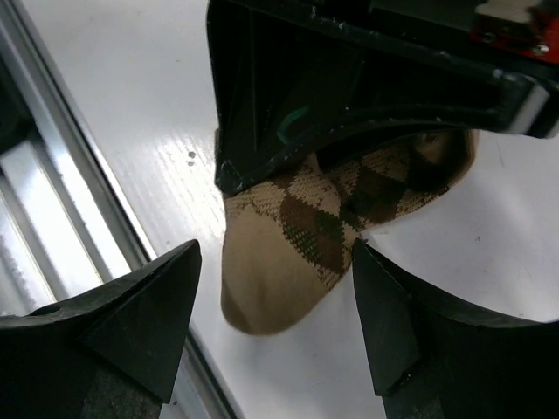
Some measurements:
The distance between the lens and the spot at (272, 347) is 0.18 m.
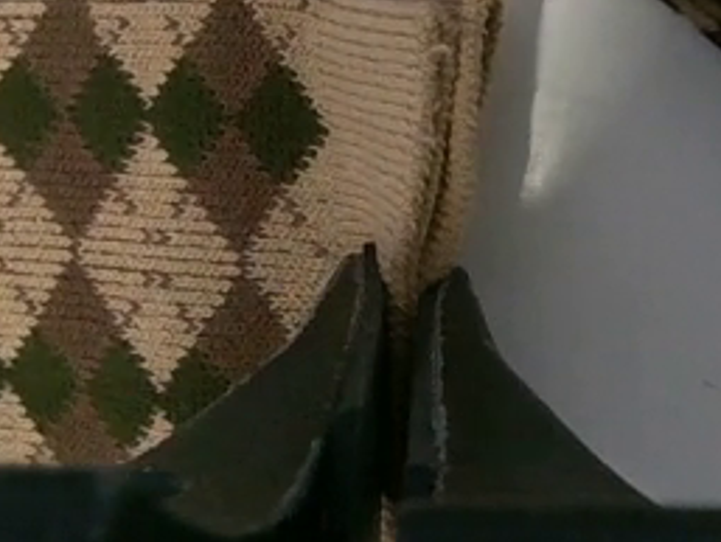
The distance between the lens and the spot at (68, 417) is 0.17 m.
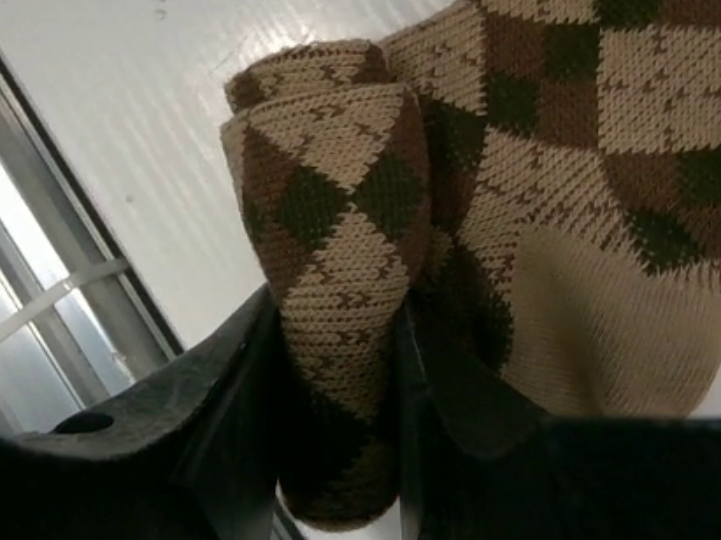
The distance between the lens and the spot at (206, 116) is 0.16 m.
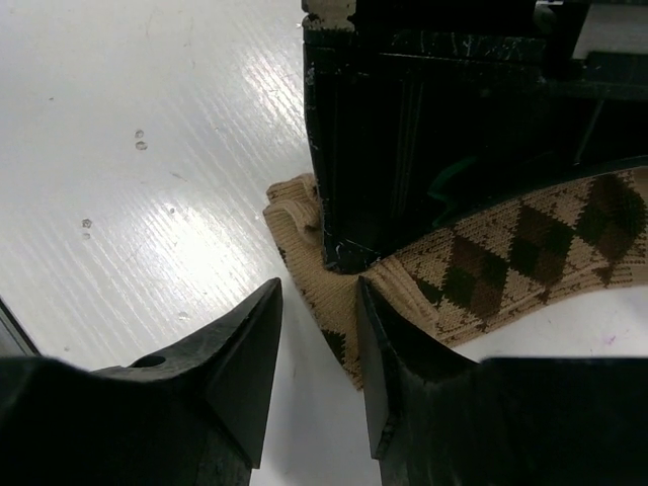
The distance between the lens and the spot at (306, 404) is 0.16 m.
